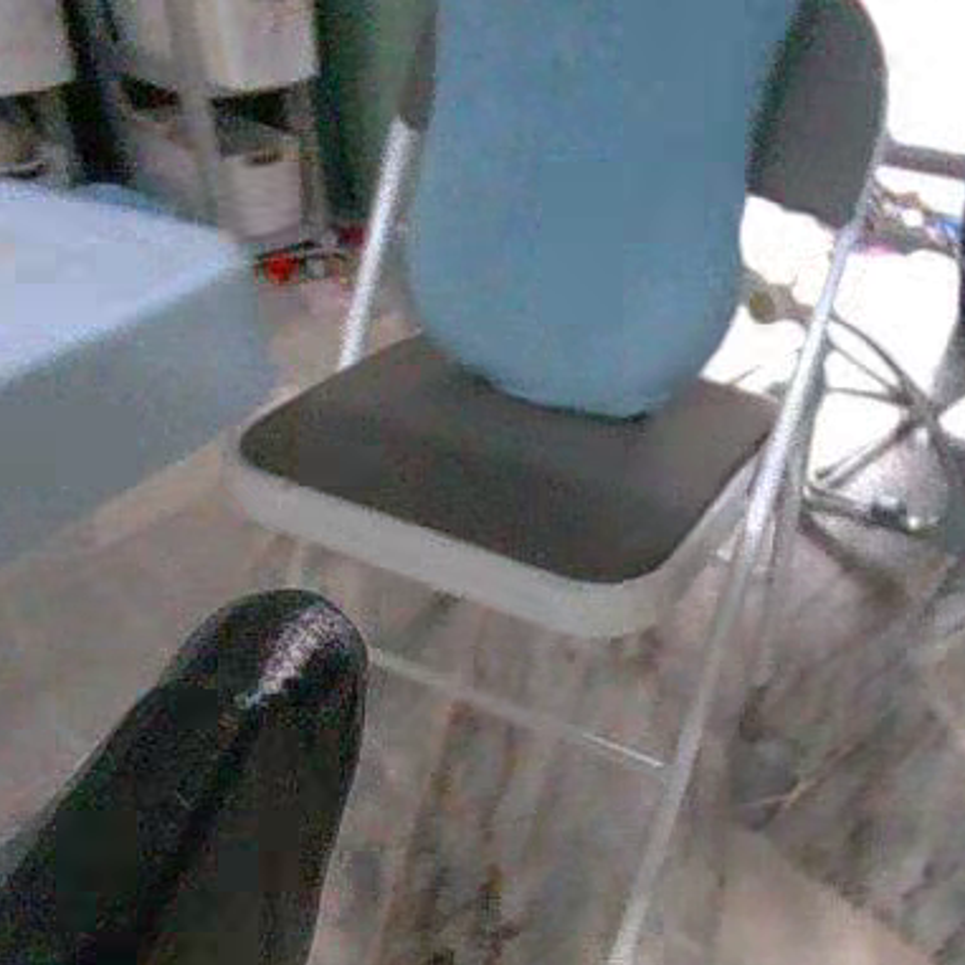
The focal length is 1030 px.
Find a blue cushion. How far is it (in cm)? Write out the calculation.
Position in the image: (530, 241)
Edge pixels: (422, 170), (741, 213)
Size in the image = √((741 - 422)² + (213 - 170)²) = 322 px
True size ≈ 24.4 cm
Depth = focal length × true size / size in the image = 1030 × 24.4 / 322 = 78.0 cm
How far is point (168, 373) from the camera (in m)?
0.27
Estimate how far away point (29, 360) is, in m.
0.24
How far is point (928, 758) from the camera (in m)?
1.07
